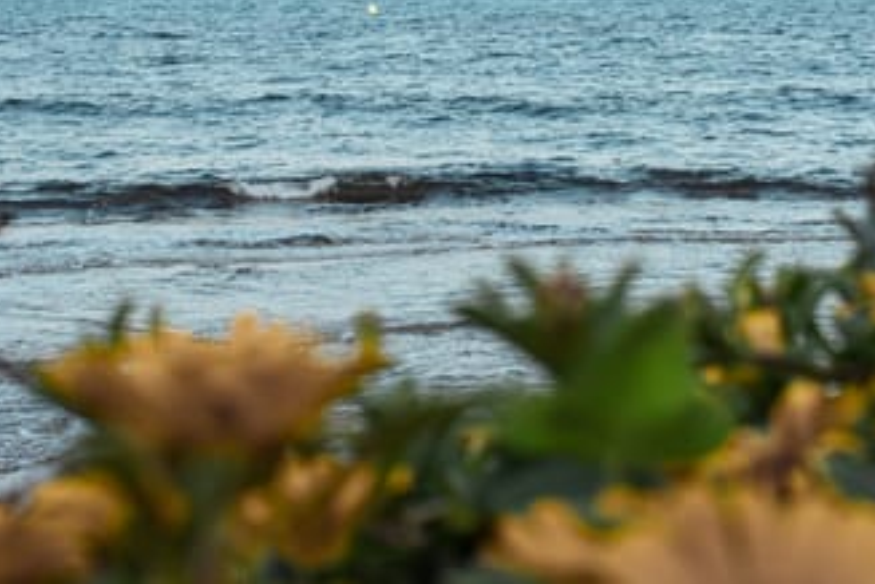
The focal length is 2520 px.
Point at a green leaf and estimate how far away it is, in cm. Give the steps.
Pixel: (624, 400)
Endpoints: (501, 435), (699, 381)
Size in pixels = sqrt((699 - 501)^2 + (435 - 381)^2) = 205 px
Physical size: about 4.1 cm
Depth = focal length * physical size / size in pixels = 2520 * 4.1 / 205 = 50.4 cm
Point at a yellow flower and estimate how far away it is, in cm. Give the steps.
Pixel: (207, 387)
Endpoints: (52, 389), (383, 362)
Size in pixels = sqrt((383 - 52)^2 + (389 - 362)^2) = 332 px
Physical size: about 6.7 cm
Depth = focal length * physical size / size in pixels = 2520 * 6.7 / 332 = 50.9 cm
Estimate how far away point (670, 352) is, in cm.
49.0
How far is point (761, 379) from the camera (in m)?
0.658
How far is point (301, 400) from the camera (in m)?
0.509
